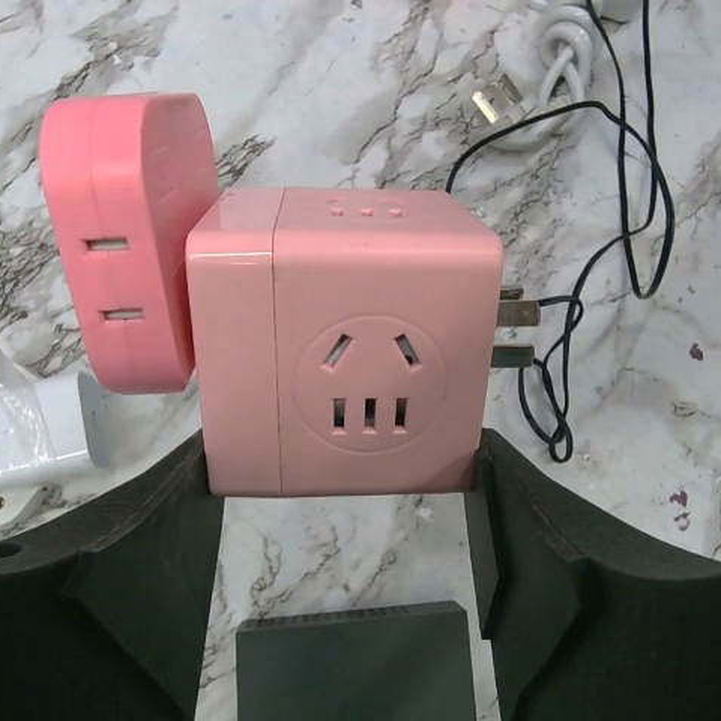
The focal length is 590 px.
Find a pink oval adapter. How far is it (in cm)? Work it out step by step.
Location: (119, 226)
Opposite edges: (123, 96), (143, 393)
Size in pixels = √((143 - 123)² + (393 - 96)²) = 298 px
Real size ≈ 5.3 cm
Depth = focal length × real size / size in pixels = 590 × 5.3 / 298 = 10.5 cm
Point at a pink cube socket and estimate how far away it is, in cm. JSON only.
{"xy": [344, 353], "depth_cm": 11.3}
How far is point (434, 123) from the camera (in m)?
0.33
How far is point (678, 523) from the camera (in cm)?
29.8
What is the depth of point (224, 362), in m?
0.11
